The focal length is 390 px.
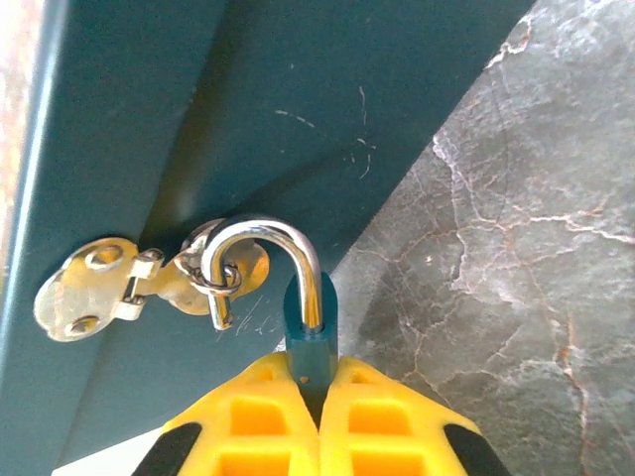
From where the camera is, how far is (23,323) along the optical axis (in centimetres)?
5.9

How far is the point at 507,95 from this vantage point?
0.078m

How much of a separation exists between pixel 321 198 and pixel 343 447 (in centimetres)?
4.7

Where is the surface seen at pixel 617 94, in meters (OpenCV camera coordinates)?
(0.051, -0.024, 0.066)

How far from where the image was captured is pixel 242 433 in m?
0.069

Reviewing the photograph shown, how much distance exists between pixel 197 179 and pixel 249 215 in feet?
0.033

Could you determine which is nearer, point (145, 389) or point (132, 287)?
point (132, 287)

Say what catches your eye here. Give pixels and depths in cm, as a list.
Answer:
- single padlock (308,347): 7.3 cm

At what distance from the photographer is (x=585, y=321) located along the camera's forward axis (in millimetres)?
70

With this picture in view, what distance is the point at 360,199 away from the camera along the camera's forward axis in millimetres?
91

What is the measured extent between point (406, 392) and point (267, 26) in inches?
2.62

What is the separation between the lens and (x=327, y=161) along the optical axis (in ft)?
0.244

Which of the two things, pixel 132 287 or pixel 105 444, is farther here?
pixel 105 444

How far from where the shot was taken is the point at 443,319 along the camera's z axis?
0.289ft

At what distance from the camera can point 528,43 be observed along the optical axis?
75 mm

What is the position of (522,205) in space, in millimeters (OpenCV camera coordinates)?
(40, -6, 76)
